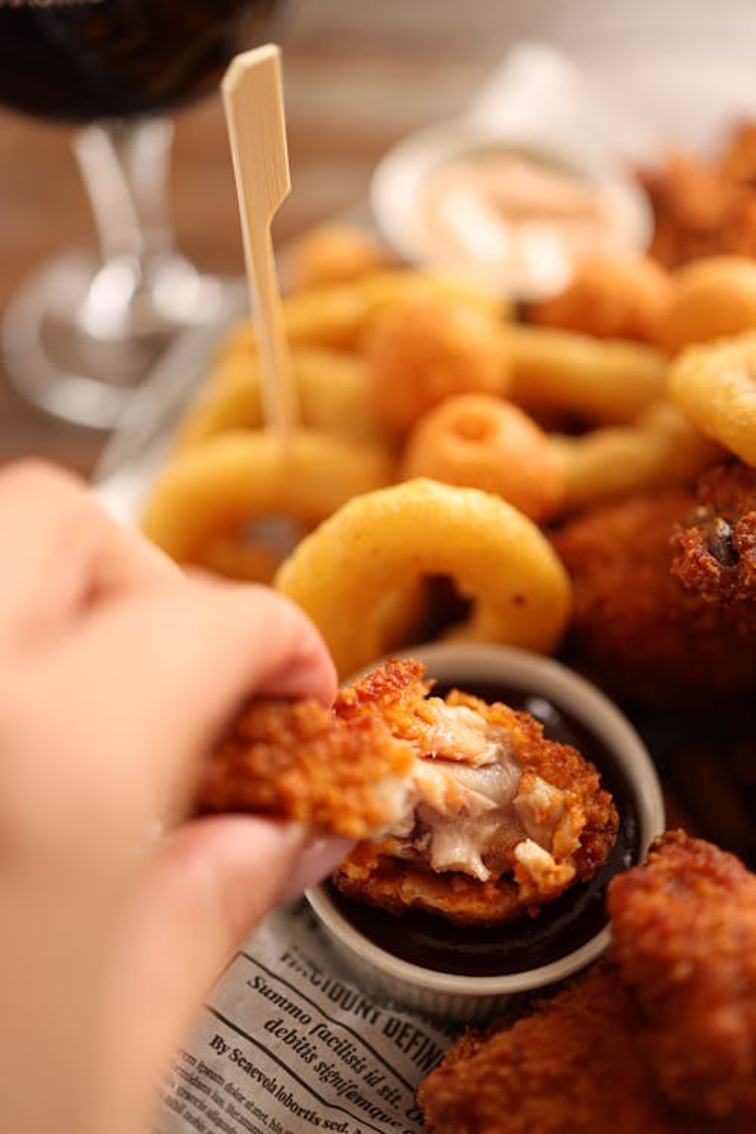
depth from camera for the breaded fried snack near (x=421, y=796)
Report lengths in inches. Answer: 12.4 inches.
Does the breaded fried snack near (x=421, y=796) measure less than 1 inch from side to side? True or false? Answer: False.
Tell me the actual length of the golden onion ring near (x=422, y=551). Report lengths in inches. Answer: 2.4 inches.
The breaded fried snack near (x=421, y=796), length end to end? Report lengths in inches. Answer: 3.0 inches.
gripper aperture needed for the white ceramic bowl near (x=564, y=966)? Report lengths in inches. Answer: 2.7 inches.
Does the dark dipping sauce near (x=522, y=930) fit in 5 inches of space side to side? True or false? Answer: True.
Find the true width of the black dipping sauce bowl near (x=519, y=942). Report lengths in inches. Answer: 2.8 inches.
